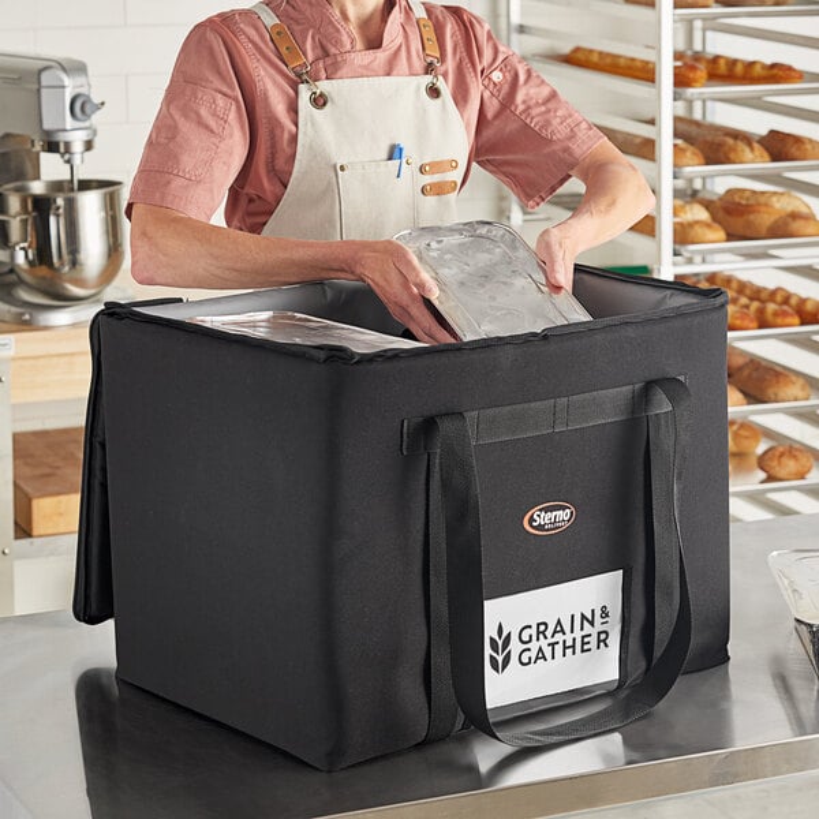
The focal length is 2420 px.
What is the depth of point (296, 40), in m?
3.153
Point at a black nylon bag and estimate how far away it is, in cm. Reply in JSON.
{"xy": [401, 512], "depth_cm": 232.9}
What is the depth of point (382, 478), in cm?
231.3
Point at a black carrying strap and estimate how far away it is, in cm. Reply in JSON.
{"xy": [471, 578], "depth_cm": 232.9}
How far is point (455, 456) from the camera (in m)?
2.314
